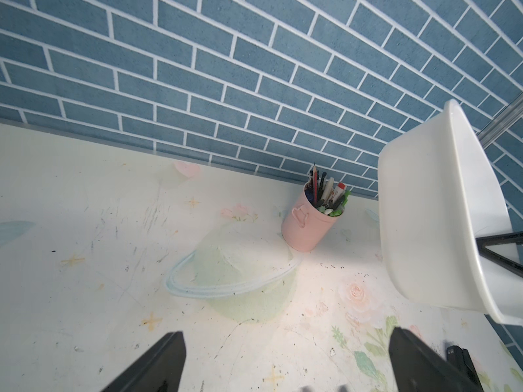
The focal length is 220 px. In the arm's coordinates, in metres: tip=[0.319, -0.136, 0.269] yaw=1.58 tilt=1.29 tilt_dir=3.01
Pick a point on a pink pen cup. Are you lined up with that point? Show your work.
Pink pen cup: pixel (307, 221)
Going straight down, the gripper lands: below the image
Gap right in the image ≈ 0.126 m
Gap up in the image ≈ 0.255 m
Image right, in the arm's axes = (cos(yaw), sin(yaw)) = (cos(1.58), sin(1.58)) = (-0.009, 1.000)
Image up, in the arm's axes = (-sin(yaw), cos(yaw)) = (-1.000, -0.009)
Move = gap right × image right + gap up × image up = 0.126 × (-0.009, 1.000) + 0.255 × (-1.000, -0.009) = (-0.256, 0.124) m
Goal = tip + move = (0.319, -0.136) + (-0.256, 0.124) = (0.063, -0.012) m
Distance to move = √((-0.256)² + 0.124²) = 0.284 m
Lined up (within 0.02 m)? 0.284 ≥ 0.02, so no
